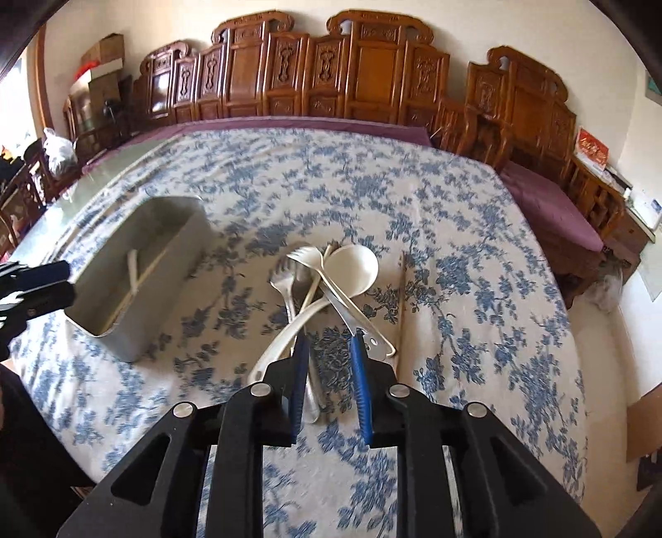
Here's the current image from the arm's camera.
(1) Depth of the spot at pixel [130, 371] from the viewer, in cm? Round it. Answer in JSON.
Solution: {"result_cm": 19}
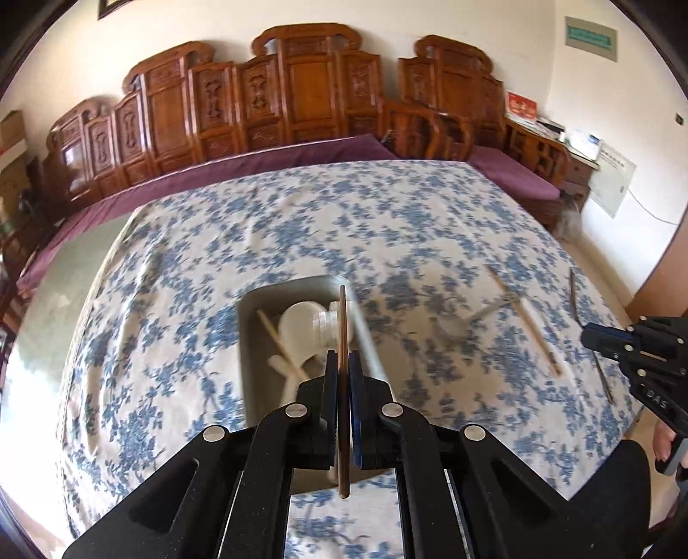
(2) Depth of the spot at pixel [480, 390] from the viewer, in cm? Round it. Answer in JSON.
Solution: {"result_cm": 25}
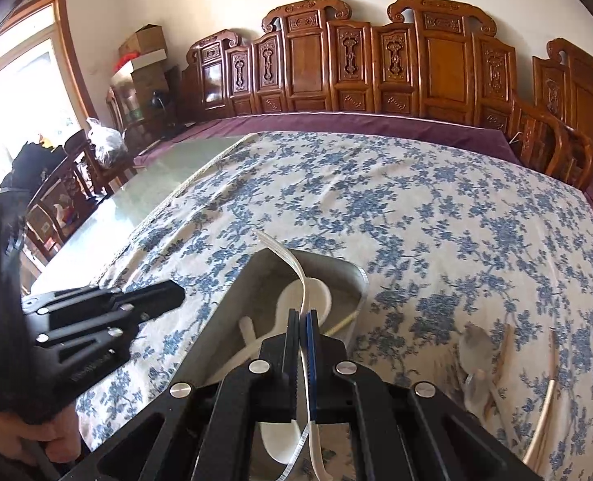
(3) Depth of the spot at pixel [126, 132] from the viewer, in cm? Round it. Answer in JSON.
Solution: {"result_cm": 130}
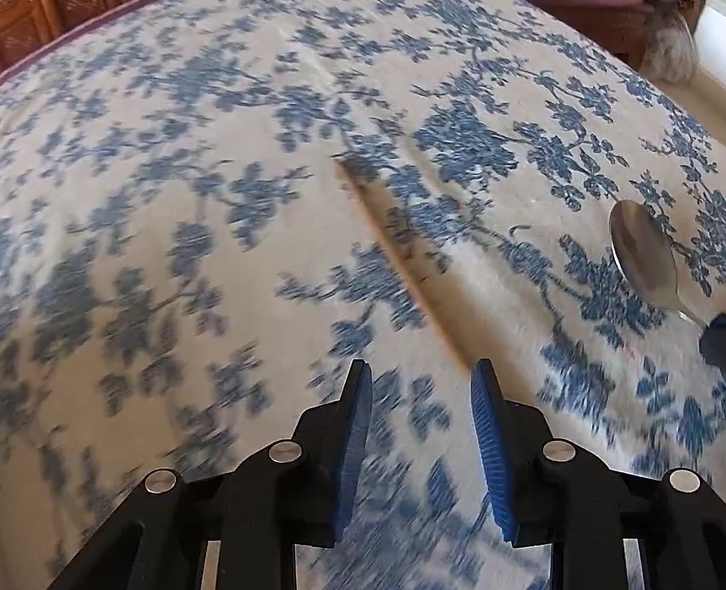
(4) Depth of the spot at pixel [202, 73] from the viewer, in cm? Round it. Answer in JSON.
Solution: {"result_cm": 28}
